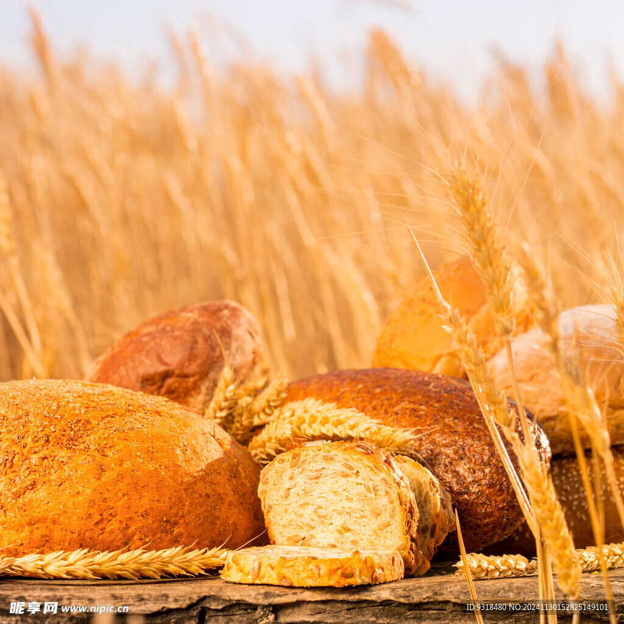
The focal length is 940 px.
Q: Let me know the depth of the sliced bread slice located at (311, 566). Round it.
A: approx. 20 in
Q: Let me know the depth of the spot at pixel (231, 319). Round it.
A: approx. 29 in
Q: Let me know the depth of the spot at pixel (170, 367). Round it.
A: approx. 27 in
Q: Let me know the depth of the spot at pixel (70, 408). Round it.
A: approx. 22 in
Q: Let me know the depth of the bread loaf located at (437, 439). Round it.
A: approx. 23 in
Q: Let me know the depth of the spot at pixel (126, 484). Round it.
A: approx. 21 in
